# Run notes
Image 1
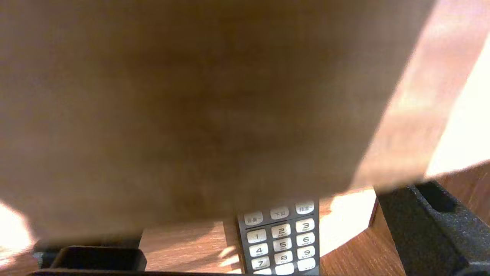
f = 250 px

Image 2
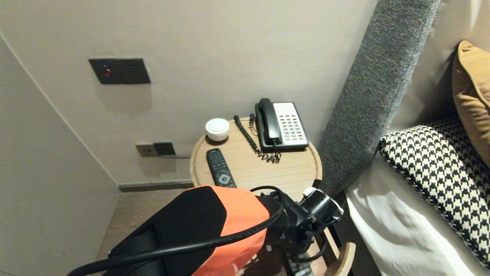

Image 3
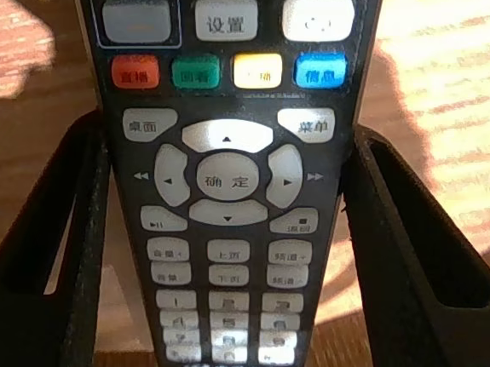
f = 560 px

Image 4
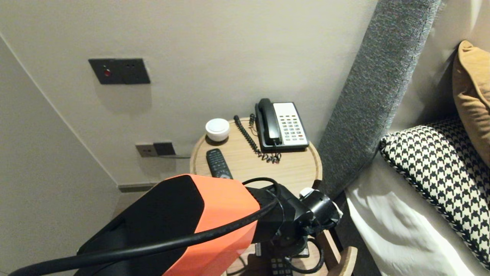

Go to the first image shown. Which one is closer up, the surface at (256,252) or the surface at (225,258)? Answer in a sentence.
Of the two, the surface at (256,252) and the surface at (225,258), the one nearest the camera is the surface at (256,252).
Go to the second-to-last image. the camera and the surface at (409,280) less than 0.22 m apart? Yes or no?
Yes.
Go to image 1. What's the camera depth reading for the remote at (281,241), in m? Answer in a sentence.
The estimated depth of the remote at (281,241) from the camera is 0.143 m.
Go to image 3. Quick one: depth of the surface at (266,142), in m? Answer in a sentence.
The depth of the surface at (266,142) is 0.123 m.
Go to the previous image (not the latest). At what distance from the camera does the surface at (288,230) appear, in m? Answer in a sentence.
The surface at (288,230) sits 0.139 m from the camera.
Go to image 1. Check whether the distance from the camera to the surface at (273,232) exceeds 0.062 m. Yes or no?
Yes.
